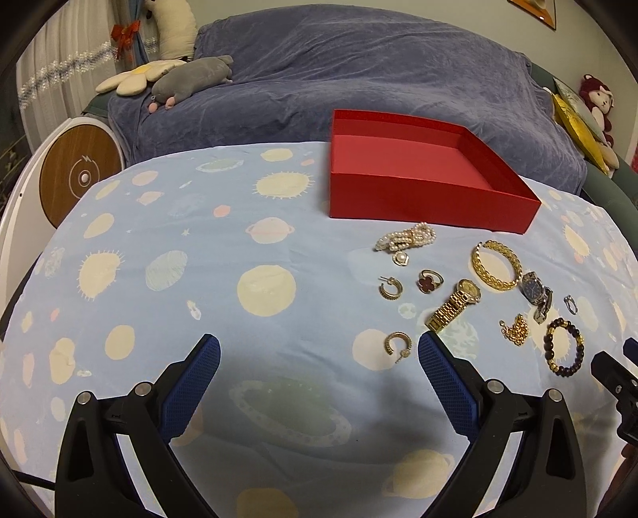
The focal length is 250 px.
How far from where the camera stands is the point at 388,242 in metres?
0.202

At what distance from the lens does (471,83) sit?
790 mm

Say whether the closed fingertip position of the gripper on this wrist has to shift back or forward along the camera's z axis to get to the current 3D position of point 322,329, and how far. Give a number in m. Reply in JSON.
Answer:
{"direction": "forward", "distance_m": 0.030}

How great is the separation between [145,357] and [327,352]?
5.27 inches

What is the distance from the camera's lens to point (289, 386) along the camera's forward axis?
13.5 centimetres

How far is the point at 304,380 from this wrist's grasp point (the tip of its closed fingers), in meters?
0.035

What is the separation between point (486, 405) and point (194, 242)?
0.811 feet

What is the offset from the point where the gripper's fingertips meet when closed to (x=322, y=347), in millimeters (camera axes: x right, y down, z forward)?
(1, 16, 21)

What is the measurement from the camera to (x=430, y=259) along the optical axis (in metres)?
0.201

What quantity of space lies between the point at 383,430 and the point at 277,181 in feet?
0.889

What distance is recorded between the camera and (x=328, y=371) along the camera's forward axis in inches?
5.56

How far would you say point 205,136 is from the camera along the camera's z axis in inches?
29.83

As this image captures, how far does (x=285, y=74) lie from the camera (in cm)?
89.3

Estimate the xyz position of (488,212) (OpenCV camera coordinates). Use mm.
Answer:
(174, -57, 209)

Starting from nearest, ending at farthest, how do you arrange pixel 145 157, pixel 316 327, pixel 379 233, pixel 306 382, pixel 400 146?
pixel 306 382
pixel 316 327
pixel 379 233
pixel 400 146
pixel 145 157

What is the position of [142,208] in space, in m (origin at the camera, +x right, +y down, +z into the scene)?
(-0.237, -0.080, 0.260)

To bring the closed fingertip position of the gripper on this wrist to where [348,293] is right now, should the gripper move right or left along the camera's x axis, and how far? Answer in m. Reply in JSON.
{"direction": "right", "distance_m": 0.021}

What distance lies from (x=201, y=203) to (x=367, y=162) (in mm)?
222

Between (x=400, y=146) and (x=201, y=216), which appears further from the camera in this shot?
(x=400, y=146)

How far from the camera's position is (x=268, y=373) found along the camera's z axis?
140 millimetres

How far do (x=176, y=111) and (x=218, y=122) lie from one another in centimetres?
22.4

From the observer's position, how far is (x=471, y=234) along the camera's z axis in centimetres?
22.3

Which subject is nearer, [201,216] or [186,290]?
[186,290]

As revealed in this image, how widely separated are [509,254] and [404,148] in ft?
0.802

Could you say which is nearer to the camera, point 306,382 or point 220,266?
point 306,382

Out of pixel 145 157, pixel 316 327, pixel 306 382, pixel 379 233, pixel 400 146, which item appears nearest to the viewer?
pixel 306 382

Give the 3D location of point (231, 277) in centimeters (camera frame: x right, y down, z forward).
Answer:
(-7.1, 0.7, 18.9)
